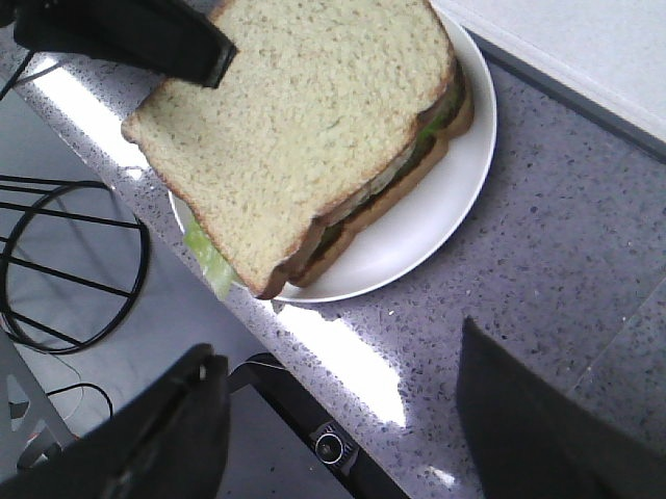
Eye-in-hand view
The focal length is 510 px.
> Forward distance along the gripper's pointing direction, fingertips to the bread at column 327, row 96?
(1) 13.5 cm
(2) 7.4 cm
(3) 4.0 cm
(4) 24.6 cm
1
> How far forward must the end effector still travel before its fingertips draw level with the plate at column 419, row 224?
(1) 3.1 cm
(2) 6.7 cm
(3) 14.6 cm
3
> The plate on the left side of the tool?
(1) Yes
(2) No
2
> I'm the arm. In my wrist camera, how far is the bread at column 327, row 96 above or below where I'm pointing?
(1) down by 5.0 cm
(2) up by 5.0 cm
2
> What's the lateral misalignment of the bread at column 327, row 96 relative to the jaws?
left by 0.5 cm
